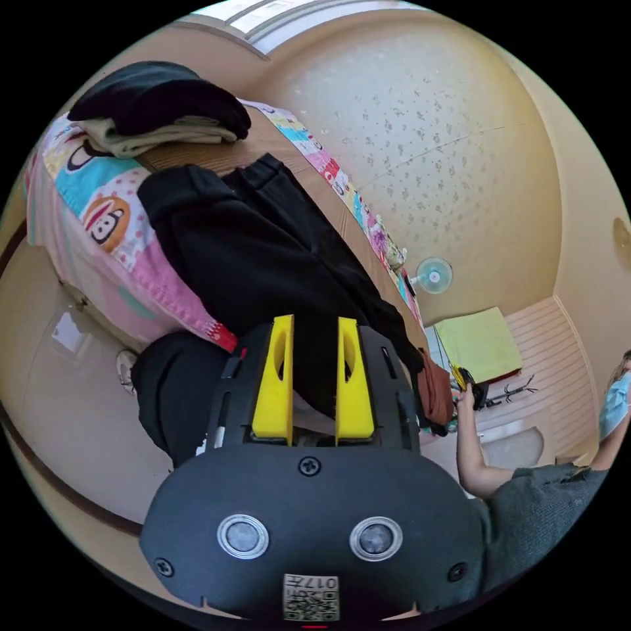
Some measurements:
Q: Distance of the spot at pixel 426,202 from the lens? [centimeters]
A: Approximately 120.3cm.
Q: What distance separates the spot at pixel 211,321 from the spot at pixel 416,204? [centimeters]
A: approx 171.9cm
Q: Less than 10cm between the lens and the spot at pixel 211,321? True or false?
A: False.
